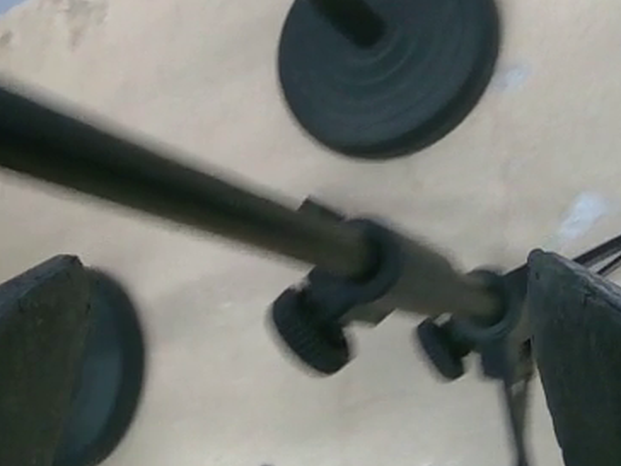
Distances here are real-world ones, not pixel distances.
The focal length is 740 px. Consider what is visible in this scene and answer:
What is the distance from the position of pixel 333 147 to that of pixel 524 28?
0.10 metres

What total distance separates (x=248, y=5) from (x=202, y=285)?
6.01 inches

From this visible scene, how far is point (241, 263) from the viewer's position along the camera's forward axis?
36.5cm

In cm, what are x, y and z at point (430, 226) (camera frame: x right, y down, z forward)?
(5.2, -0.3, 32.0)

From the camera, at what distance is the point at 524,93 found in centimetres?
31.0

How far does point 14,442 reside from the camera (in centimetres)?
10.2

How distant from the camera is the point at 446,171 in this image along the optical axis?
32.1 cm

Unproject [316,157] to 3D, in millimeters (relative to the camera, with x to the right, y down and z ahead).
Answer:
(3, -36, 355)

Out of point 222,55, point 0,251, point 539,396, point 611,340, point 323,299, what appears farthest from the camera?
point 0,251

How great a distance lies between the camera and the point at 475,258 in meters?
0.31

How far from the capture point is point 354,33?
32.0 centimetres

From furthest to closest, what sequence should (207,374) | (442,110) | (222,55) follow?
(222,55)
(207,374)
(442,110)

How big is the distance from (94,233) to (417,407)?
21.2cm

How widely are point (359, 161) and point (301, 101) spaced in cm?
4.0

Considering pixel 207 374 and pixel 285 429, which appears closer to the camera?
pixel 285 429

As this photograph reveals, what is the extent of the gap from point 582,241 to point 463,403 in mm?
79

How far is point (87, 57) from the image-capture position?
17.88 inches

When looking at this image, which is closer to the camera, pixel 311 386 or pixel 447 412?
pixel 447 412

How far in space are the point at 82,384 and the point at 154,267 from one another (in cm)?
6.9

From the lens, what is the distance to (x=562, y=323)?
12.2 centimetres

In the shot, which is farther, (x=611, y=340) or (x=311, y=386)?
(x=311, y=386)

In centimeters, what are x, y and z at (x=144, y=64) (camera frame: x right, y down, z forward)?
(-9.7, -9.9, 42.7)

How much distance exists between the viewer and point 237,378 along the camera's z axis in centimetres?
35.3
